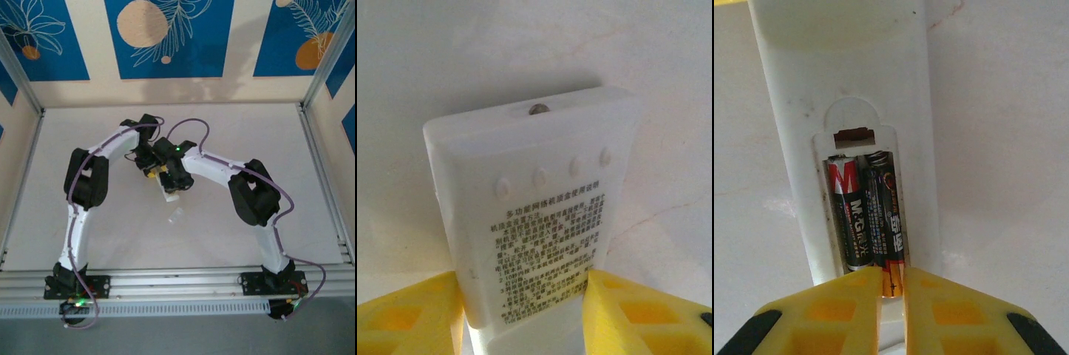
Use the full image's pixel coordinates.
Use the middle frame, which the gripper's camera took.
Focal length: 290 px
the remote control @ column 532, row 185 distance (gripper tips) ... 1.6 in
